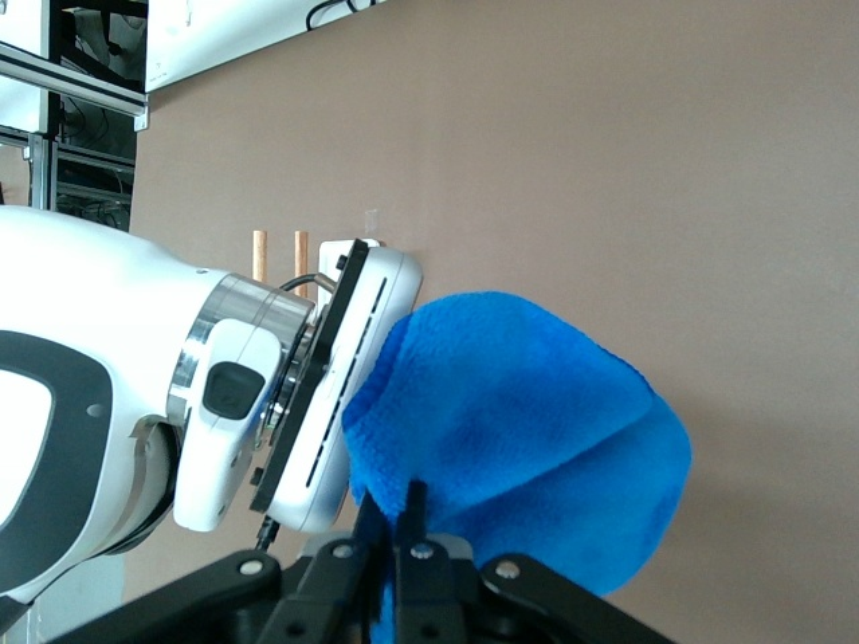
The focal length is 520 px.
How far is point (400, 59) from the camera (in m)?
0.656
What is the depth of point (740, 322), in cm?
43.3
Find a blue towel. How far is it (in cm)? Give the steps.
Position in the image: (546, 450)
Endpoints: (375, 366), (669, 520)
Size in pixels = √((669 − 375)² + (520 − 366)²) = 332 px
Real size ≈ 10.4 cm
Depth = focal length × real size / size in pixels = 520 × 10.4 / 332 = 16.3 cm
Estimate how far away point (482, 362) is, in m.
0.155
